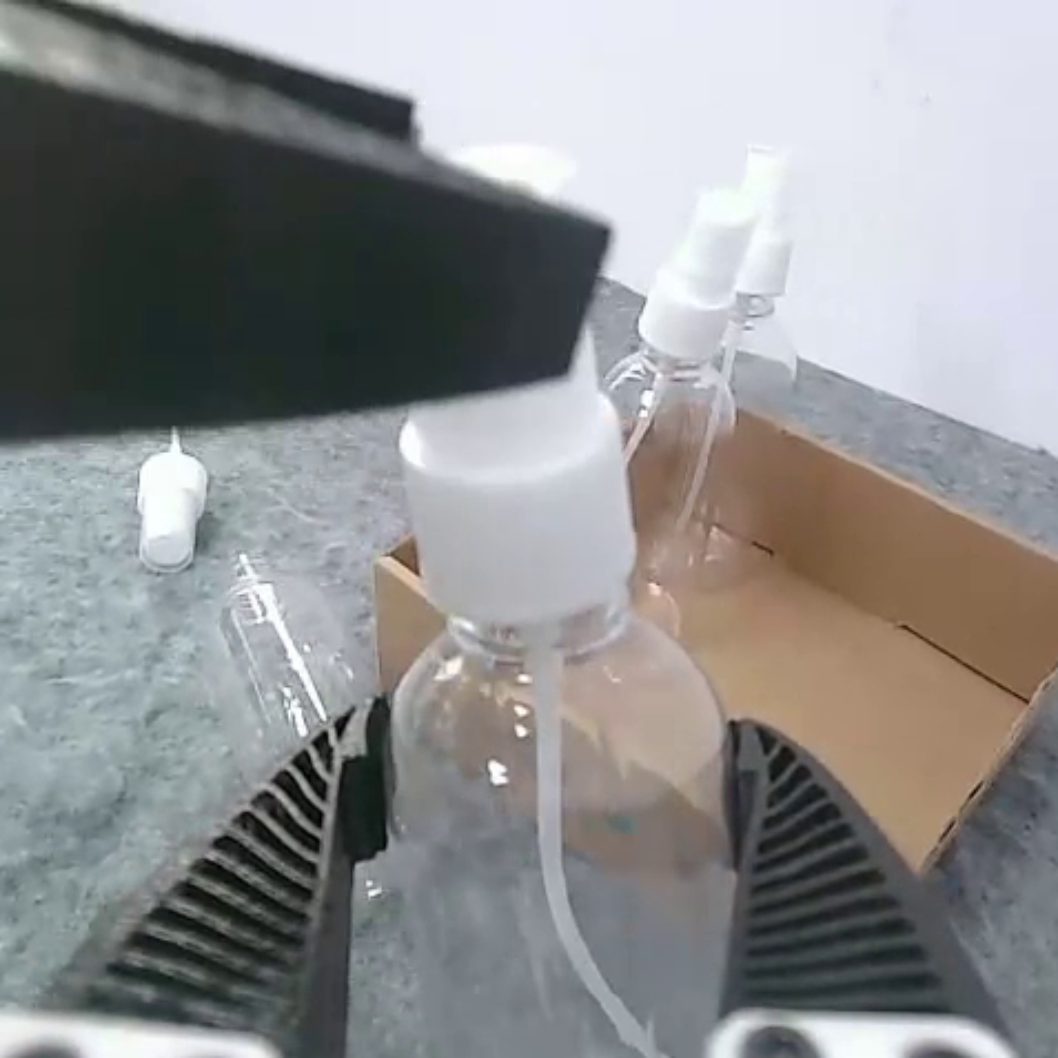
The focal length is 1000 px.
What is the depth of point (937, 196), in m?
0.432
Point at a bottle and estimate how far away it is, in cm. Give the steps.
Position in the image: (560, 832)
Edge pixels: (393, 718), (712, 695)
Apparent size = √((712 - 393)² + (718 - 695)²) = 320 px
Actual size ≈ 4.0 cm
Depth = focal length × actual size / apparent size = 1000 × 4.0 / 320 = 12.5 cm
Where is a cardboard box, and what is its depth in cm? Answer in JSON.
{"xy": [875, 622], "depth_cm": 34.9}
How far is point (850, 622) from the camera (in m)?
0.348
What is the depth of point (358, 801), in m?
0.119
